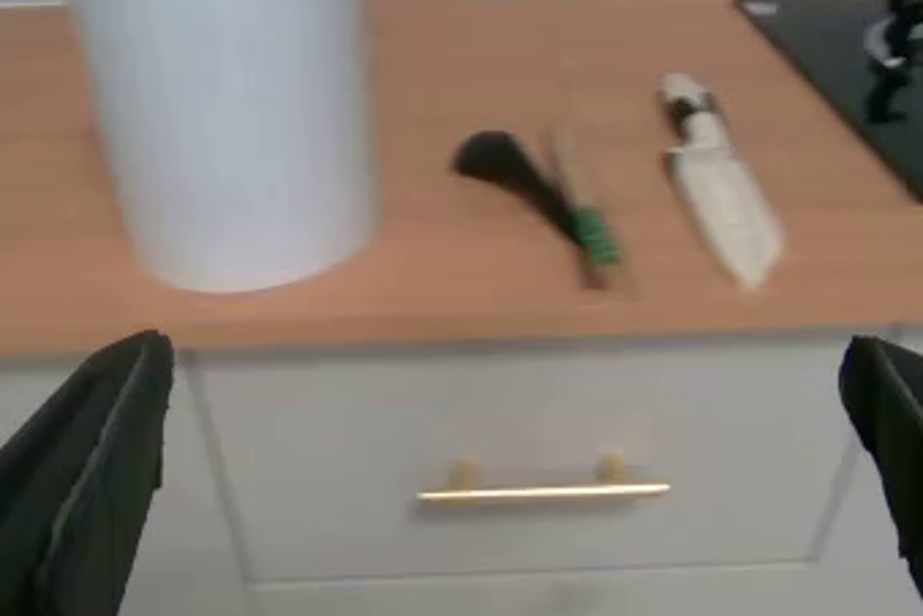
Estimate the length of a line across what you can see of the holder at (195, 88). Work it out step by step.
True span ≈ 12.8 cm
Edge pixels: (97, 100), (365, 69)
Span in pixels = √((365 − 97)² + (100 − 69)²) = 270 px
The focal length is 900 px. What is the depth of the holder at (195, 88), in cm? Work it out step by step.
Depth = focal length × true span / span in pixels = 900 × 12.8 / 270 = 42.7 cm
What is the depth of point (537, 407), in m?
0.511
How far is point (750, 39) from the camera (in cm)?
75.4
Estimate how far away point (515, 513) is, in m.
0.576
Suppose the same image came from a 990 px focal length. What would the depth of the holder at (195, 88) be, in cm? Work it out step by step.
Depth = focal length × true span / span in pixels = 990 × 12.8 / 270 = 46.9 cm
